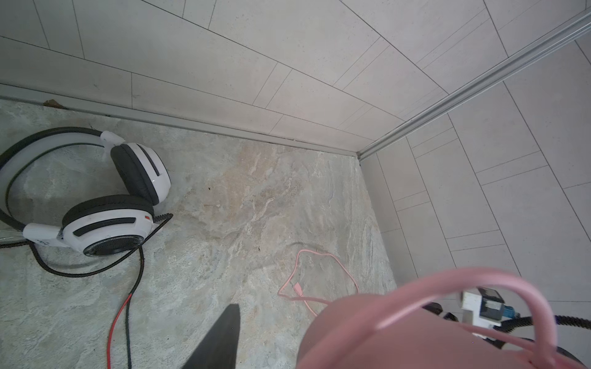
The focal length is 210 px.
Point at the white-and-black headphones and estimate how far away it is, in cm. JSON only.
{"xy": [107, 224], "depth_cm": 26.3}
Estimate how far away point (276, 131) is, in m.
0.624
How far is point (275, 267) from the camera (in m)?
0.481
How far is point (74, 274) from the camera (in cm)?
28.6
